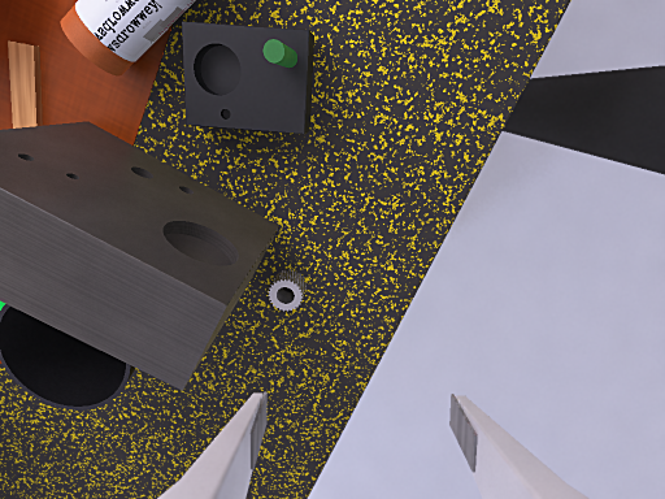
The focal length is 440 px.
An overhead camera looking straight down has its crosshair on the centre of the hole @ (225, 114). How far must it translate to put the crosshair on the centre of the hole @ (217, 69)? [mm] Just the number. 29
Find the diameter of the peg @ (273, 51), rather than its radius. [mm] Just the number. 12
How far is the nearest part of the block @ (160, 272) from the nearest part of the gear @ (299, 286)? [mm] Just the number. 17
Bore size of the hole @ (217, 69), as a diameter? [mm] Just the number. 33
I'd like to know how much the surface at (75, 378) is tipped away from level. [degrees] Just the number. 82
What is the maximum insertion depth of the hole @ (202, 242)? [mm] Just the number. 10
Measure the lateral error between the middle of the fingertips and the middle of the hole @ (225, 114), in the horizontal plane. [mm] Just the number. 136
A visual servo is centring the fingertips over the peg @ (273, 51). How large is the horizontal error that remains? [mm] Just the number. 141
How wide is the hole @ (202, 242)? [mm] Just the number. 48
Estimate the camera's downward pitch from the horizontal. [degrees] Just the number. 70
